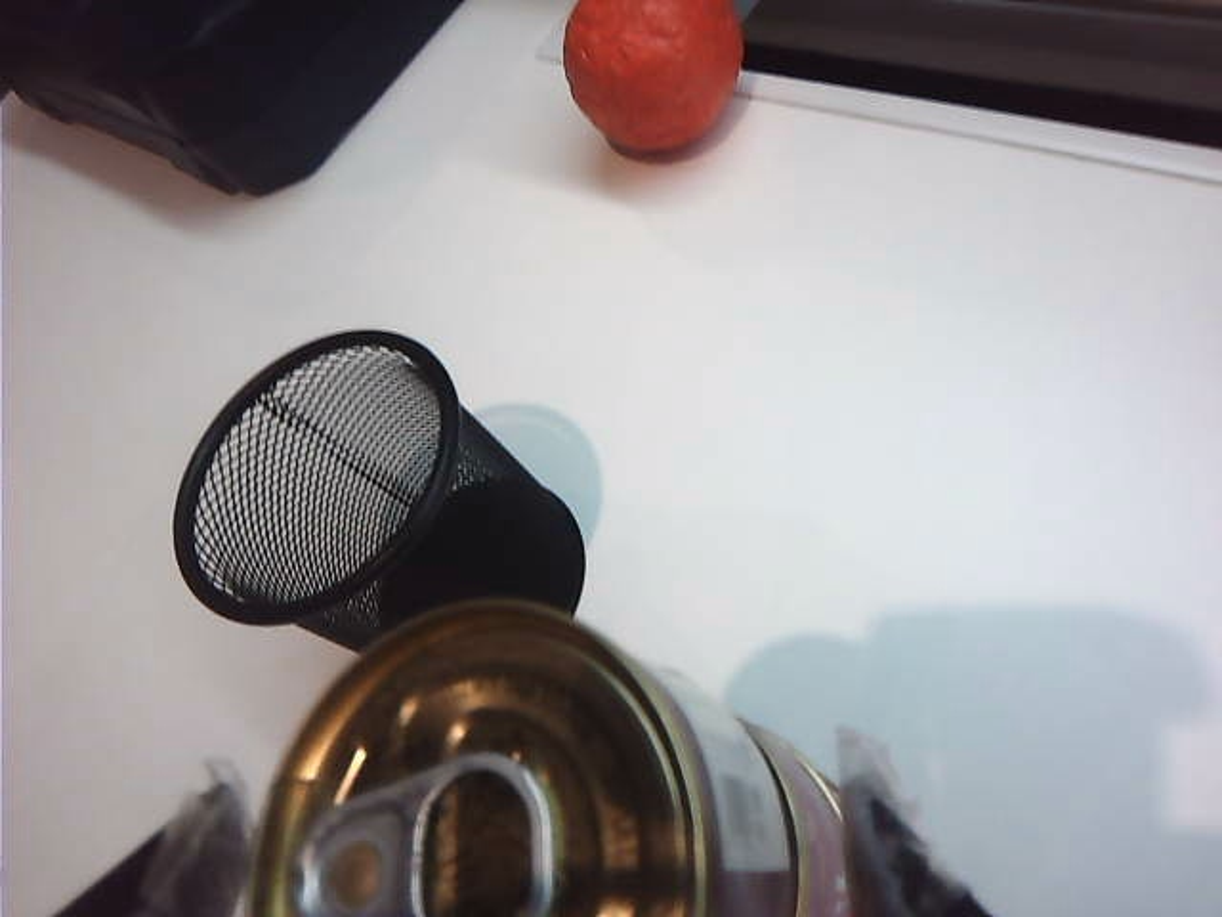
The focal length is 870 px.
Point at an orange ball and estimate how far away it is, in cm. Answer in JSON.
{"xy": [652, 65], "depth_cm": 34.0}
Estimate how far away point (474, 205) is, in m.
0.43
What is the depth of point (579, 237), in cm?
38.9
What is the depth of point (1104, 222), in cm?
29.8
